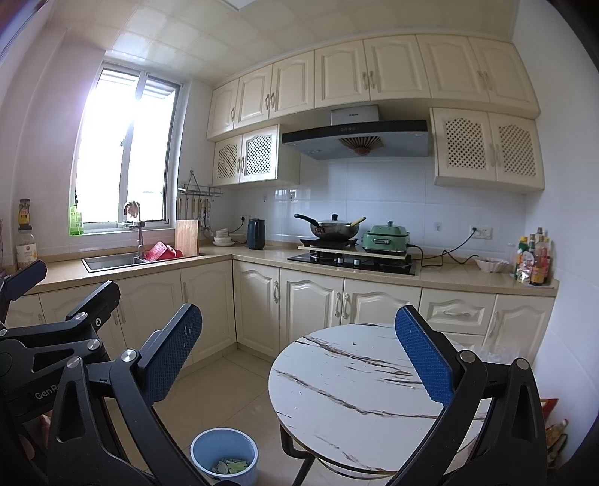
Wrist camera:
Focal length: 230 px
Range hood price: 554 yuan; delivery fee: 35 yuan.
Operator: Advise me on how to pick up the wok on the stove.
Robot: Grip its long handle, keeping it level.
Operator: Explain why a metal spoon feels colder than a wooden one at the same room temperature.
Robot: Metal conducts heat away from your hand faster than wood does, so it feels colder.
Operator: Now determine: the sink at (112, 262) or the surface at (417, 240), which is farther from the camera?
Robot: the surface at (417, 240)
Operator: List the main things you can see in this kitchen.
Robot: There are cream cabinets, a range hood, a stove with a wok and a green cooker, a sink, a window, a round table, a blue bin, and some bottles.
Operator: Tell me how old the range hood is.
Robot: Can't tell its age from a photo.
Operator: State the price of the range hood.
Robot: The range hood costs 554 yuan.
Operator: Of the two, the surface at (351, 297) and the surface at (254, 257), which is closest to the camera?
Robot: the surface at (351, 297)
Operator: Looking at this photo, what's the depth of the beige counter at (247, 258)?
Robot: approx. 1.50 m
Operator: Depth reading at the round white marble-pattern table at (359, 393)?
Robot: approx. 0.40 m
